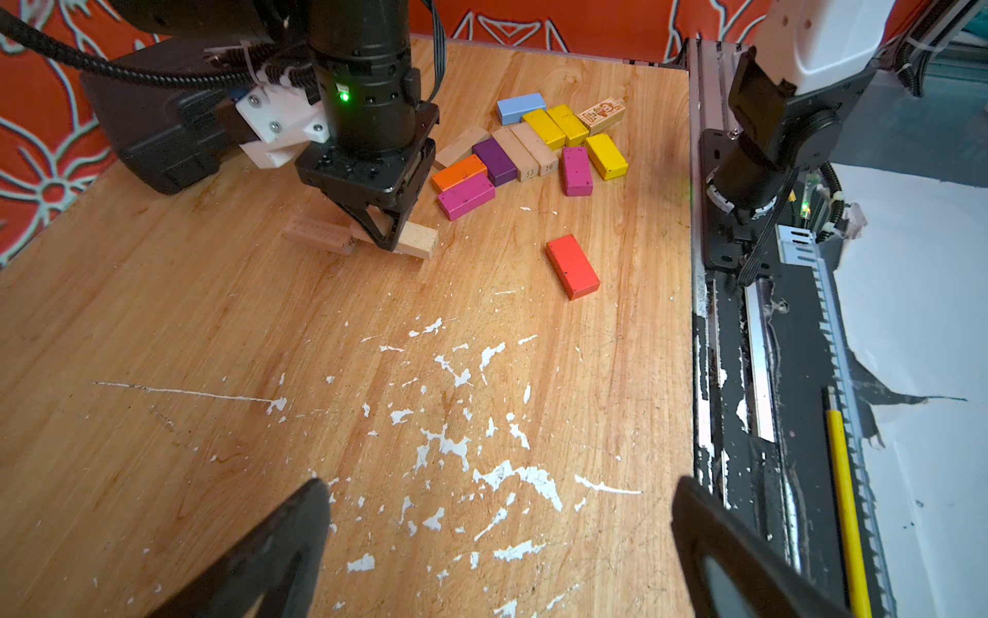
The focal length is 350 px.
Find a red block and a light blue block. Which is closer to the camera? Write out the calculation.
Red block: at (567, 258), depth ~ 34.7 cm
Light blue block: at (512, 108), depth ~ 45.6 cm
Depths: 34.7 < 45.6
Closer to the camera: red block
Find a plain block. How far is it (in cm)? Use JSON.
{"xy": [502, 172], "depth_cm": 40.1}
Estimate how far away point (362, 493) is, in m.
0.27
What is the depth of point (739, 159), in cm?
34.6
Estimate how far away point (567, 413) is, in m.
0.29
